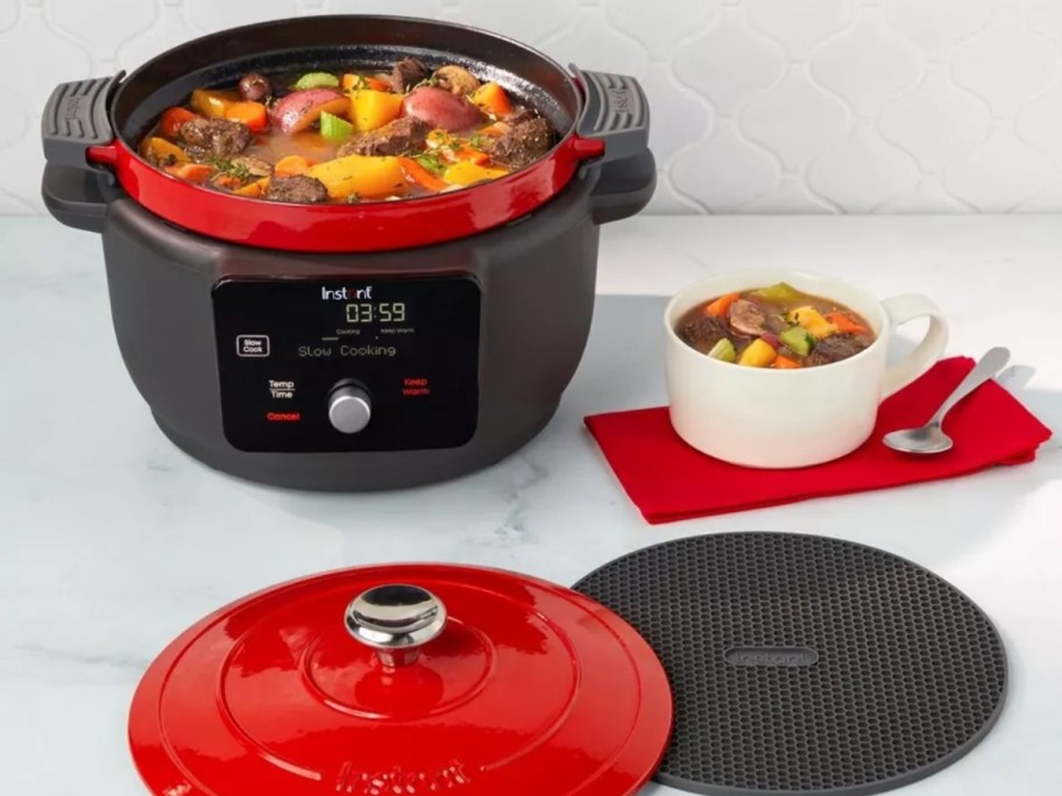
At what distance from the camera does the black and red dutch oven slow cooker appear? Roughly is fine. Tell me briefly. I'd estimate 1.4 metres.
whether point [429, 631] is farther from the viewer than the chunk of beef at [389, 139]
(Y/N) N
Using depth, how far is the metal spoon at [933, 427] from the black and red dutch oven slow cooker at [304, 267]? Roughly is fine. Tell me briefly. It's about 0.4 metres.
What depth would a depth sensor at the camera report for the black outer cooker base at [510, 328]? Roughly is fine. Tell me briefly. The black outer cooker base at [510, 328] sits about 1.4 metres away.
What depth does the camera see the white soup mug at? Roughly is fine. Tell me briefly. Close to 1.5 metres.
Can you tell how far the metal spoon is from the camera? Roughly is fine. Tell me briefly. About 1.6 metres.
